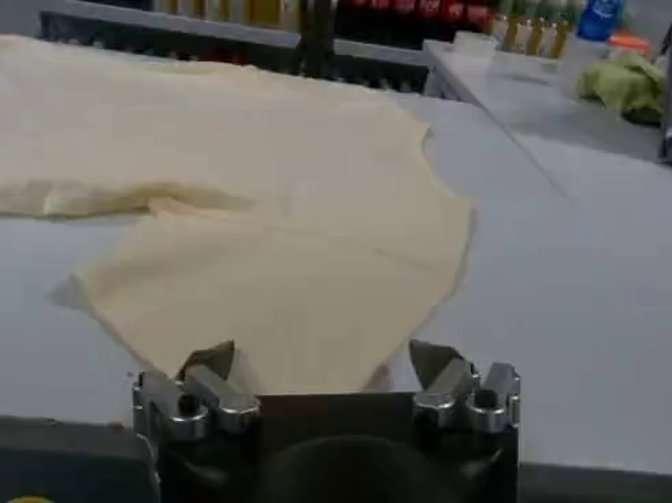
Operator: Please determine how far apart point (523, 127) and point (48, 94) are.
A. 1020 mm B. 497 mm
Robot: B
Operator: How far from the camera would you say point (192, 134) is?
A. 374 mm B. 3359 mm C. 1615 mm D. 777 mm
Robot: A
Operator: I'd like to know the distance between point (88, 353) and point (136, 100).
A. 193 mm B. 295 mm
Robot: B
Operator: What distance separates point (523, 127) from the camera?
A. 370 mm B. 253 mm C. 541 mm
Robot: C
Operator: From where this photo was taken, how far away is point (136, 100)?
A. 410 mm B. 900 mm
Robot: A
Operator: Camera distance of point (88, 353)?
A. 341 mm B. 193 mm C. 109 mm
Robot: B
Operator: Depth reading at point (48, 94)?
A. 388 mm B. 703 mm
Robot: A
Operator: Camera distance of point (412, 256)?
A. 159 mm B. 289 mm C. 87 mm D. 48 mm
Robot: B
